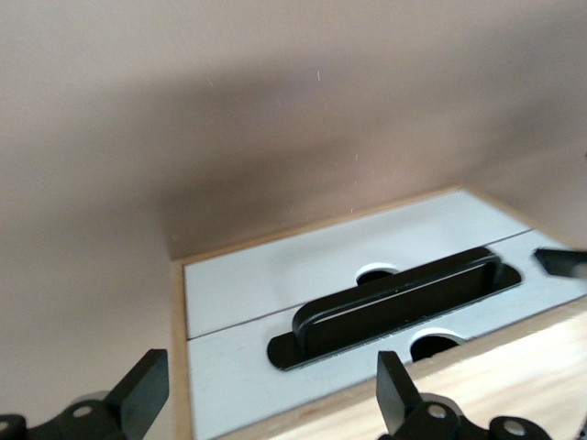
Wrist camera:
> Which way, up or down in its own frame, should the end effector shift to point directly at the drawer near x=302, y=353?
down
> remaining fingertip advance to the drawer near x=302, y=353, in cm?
7.3 centimeters
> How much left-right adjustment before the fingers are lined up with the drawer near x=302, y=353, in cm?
right by 1.4 centimeters
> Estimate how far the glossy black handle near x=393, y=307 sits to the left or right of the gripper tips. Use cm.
right by 7.9 centimeters
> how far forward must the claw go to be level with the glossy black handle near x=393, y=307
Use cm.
8.7 centimeters
